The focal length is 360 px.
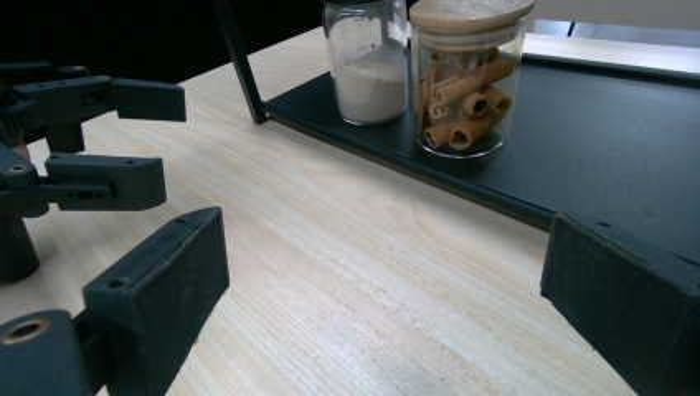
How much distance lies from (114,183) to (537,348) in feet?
0.608

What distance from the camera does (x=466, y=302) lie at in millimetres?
168

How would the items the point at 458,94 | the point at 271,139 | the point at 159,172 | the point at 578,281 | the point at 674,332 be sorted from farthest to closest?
the point at 271,139, the point at 458,94, the point at 159,172, the point at 578,281, the point at 674,332

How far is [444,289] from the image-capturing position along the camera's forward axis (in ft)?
0.572

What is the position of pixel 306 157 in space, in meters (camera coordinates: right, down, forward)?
(-0.034, -0.032, 0.278)

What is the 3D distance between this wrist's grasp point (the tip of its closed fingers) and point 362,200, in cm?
12.1

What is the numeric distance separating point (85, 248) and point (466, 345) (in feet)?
0.769

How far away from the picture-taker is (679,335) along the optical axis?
6.1 centimetres

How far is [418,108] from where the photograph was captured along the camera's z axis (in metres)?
0.227

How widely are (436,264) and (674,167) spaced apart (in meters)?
0.146

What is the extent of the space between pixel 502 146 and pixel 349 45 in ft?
0.394

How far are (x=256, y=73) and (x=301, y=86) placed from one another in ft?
0.402

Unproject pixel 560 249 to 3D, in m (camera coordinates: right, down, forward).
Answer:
(0.052, 0.013, 0.089)

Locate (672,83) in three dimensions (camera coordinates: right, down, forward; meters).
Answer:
(0.238, -0.085, 0.264)

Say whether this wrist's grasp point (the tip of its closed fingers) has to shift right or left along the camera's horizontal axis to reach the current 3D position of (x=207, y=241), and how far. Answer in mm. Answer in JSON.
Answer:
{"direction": "left", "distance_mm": 43}

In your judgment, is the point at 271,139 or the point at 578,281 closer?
the point at 578,281

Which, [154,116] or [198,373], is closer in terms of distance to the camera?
[198,373]

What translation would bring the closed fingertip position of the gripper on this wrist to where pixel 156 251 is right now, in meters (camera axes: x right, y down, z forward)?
(-0.048, 0.004, -0.041)

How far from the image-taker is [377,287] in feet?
0.591

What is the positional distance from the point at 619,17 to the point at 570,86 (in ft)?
5.224

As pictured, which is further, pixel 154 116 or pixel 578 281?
pixel 154 116

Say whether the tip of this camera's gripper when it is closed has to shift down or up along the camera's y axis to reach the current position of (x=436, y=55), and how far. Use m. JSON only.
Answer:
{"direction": "up", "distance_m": 0.084}

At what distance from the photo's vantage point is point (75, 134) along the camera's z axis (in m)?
0.235

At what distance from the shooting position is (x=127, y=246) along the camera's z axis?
0.737ft

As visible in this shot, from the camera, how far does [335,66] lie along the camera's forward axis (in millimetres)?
255

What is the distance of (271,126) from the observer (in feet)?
1.068

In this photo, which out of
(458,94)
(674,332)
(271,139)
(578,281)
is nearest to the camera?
(674,332)
